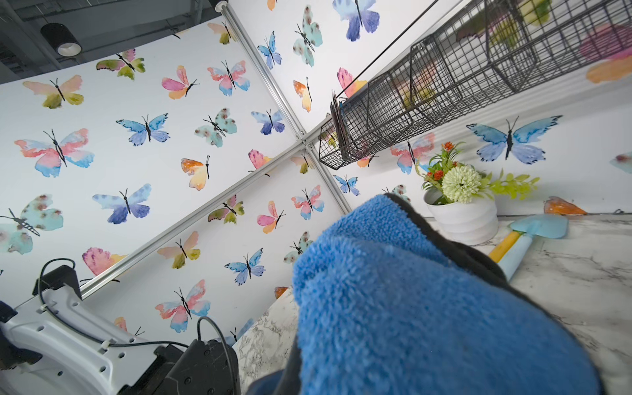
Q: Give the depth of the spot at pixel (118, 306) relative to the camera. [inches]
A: Roughly 24.9 inches.
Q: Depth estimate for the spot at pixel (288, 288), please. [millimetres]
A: Depth: 796 millimetres.
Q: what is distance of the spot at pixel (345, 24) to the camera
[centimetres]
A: About 54.8 centimetres from the camera.
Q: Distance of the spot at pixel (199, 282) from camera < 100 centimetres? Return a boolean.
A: True
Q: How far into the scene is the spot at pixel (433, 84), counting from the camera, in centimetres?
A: About 45.3 centimetres from the camera.
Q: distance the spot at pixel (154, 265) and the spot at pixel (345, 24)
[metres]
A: Close to 0.841 metres.
